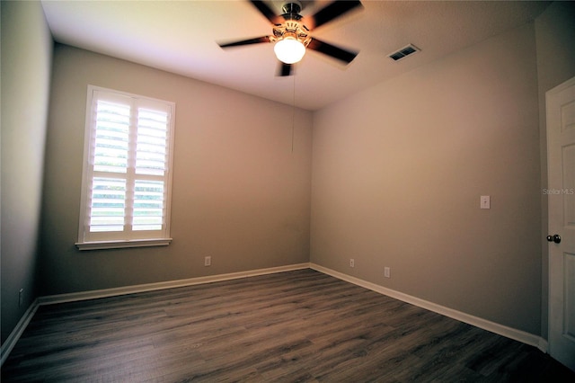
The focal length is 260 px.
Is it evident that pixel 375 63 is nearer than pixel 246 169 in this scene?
Yes

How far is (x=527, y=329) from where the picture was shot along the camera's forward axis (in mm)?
2297

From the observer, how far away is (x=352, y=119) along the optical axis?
13.7 feet

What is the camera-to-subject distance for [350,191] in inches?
163

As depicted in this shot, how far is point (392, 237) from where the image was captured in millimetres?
3486

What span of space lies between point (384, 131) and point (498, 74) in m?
1.33

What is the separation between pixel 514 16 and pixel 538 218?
181cm

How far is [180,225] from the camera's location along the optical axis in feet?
11.9

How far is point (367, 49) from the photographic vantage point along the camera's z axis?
9.61ft

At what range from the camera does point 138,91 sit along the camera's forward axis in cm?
339

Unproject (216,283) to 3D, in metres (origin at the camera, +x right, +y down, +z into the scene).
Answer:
(-1.01, 1.32, 3.76)

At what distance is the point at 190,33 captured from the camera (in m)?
2.72

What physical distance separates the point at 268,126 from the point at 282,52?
2.35 m

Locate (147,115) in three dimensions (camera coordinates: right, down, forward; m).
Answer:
(-1.82, -0.99, 3.42)

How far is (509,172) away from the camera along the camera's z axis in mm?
2467

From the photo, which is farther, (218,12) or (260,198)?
(260,198)

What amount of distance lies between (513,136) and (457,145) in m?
0.48

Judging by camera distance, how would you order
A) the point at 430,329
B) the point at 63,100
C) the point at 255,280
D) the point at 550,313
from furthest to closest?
the point at 255,280 > the point at 63,100 > the point at 430,329 > the point at 550,313

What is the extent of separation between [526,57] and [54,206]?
5.02m

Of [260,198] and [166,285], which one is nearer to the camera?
[166,285]

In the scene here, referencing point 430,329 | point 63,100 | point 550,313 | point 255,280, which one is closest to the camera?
point 550,313

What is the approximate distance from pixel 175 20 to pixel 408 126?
2.88 meters

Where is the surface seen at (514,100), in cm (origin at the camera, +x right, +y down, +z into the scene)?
(213, -86, 247)
